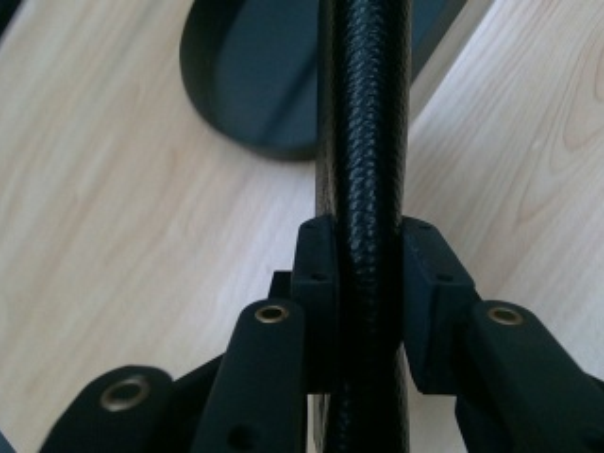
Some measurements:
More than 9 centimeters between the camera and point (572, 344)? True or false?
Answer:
True
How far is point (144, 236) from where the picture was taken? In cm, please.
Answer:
Around 29.9 centimeters
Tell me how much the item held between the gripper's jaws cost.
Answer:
Can't tell its price from a photo.
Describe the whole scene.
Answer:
A black gripper with brass-colored rings at its joints has its jaws on either side of a long, glossy black object with a braided-looking texture. Behind it, a dark, rounded, tray-like object rests on a light wood-grain surface.
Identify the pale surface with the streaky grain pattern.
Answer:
It is a light surface with a wood-grain look, probably a tabletop or floor.
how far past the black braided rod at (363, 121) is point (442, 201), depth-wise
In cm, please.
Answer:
Around 13.2 centimeters
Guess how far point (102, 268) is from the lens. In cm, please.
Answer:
Around 30.9 centimeters
